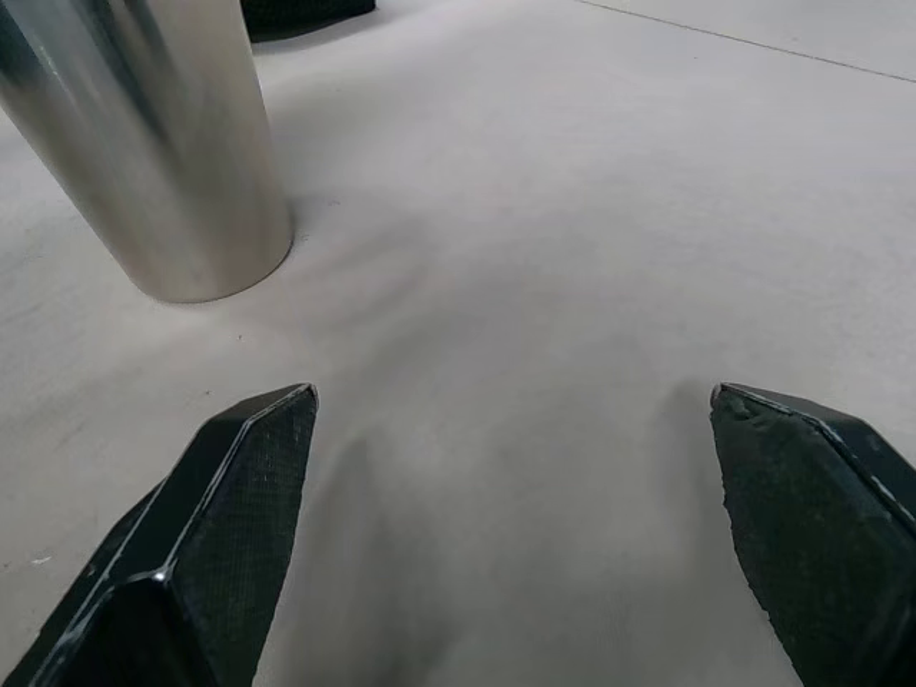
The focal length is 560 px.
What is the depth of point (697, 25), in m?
0.276
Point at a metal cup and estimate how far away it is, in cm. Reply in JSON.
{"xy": [132, 93], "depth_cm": 11.5}
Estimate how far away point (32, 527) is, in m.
0.113
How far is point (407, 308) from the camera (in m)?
0.151
